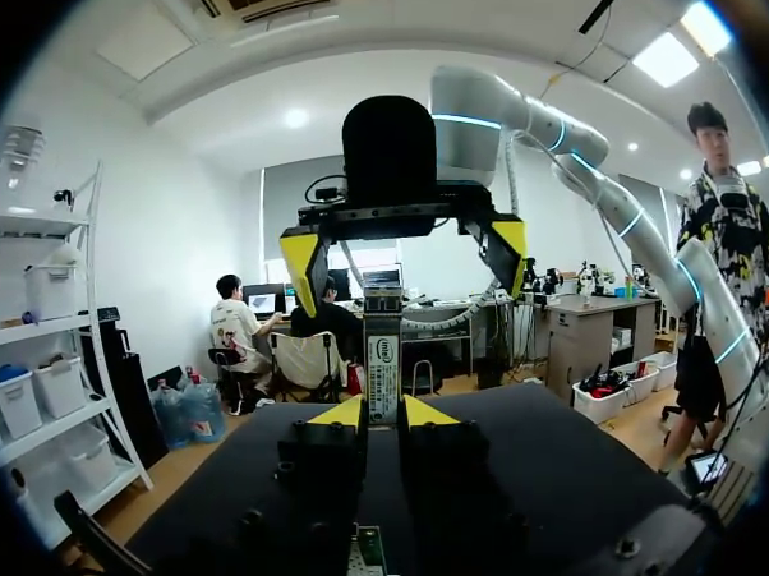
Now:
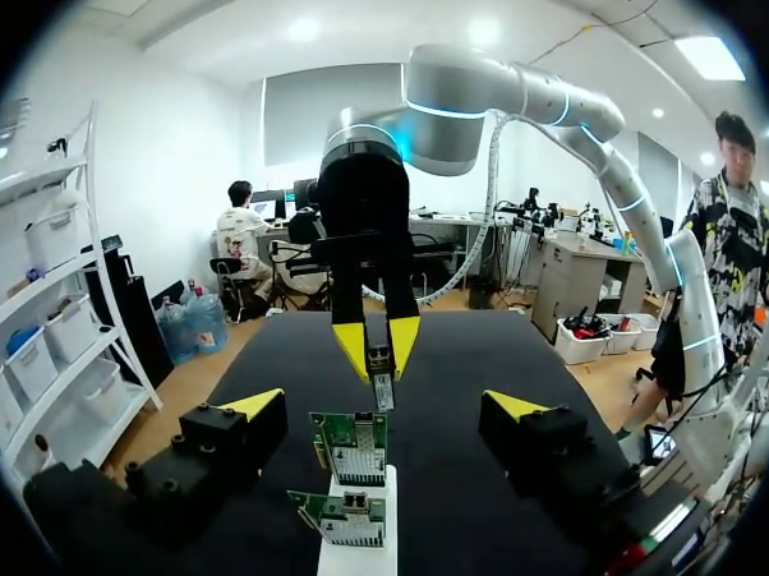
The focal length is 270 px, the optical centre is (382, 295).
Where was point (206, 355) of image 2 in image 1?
[202, 444]
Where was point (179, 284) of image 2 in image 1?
[177, 369]
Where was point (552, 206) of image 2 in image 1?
[550, 272]
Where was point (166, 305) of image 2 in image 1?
[162, 388]
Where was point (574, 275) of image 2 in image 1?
[582, 335]
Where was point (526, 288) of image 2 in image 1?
[536, 361]
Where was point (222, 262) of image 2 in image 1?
[221, 352]
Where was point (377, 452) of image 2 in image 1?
[371, 570]
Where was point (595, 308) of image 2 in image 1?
[609, 363]
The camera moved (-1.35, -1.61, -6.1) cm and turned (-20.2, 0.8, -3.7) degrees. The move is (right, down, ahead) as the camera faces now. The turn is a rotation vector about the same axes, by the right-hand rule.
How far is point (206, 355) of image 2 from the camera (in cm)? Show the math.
Match in image 1: (202, 444)
Lens distortion: too large to triangulate
Estimated depth ≈ 166.8 cm
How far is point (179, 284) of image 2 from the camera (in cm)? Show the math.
Match in image 1: (177, 369)
Lens distortion: too large to triangulate
Estimated depth ≈ 192.7 cm
